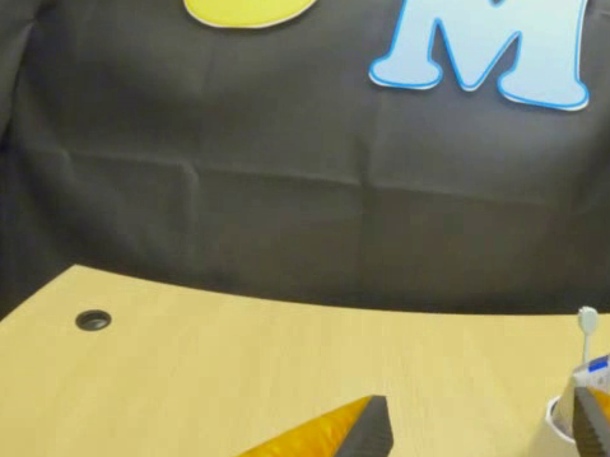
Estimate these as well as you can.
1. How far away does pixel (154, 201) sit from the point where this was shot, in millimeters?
Maybe 768mm.
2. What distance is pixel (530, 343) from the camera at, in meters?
The depth is 0.52m.
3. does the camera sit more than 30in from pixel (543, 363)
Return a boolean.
False
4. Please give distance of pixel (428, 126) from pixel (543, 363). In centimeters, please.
Estimated: 49cm.
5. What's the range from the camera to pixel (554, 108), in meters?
It's roughly 0.63m from the lens.
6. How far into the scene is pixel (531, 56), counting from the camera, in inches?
The depth is 24in.
